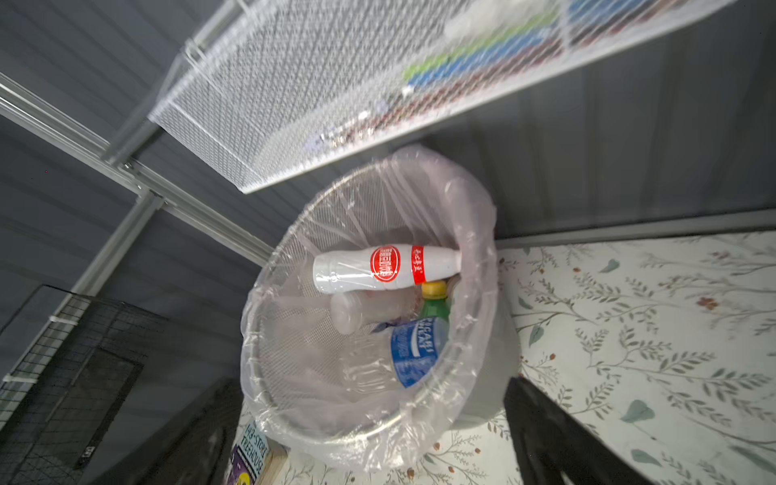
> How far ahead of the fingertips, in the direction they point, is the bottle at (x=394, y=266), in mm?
205 mm.
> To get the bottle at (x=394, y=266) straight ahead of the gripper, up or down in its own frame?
Move down.
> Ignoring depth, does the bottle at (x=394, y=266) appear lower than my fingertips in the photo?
No.
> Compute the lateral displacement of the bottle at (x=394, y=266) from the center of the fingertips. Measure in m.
Something like 0.027 m right.
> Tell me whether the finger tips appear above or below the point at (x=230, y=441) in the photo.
In the photo, the finger tips are above the point at (x=230, y=441).
